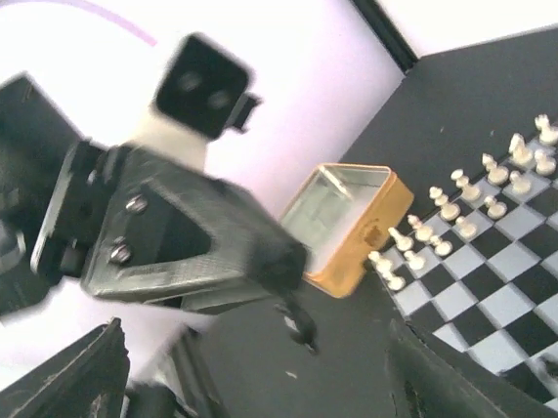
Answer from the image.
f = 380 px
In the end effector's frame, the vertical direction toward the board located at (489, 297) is down.
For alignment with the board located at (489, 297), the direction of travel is right.
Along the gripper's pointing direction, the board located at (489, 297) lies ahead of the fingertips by 208 mm.
